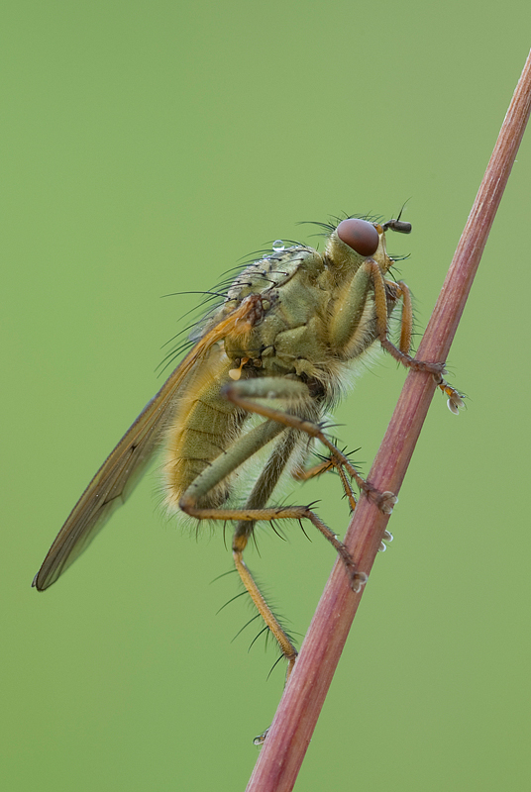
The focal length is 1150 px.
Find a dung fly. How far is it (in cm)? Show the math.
Pixel: (260, 399)
Edge pixels: (42, 589), (402, 221)
Size in the image = sqrt((402 - 42)^2 + (589 - 221)^2) = 515 px
Real size: about 1.3 cm
Depth = focal length * real size / size in the image = 1150 * 1.3 / 515 = 2.9 cm
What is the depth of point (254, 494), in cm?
2.9
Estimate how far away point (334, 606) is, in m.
0.021
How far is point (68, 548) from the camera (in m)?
0.027
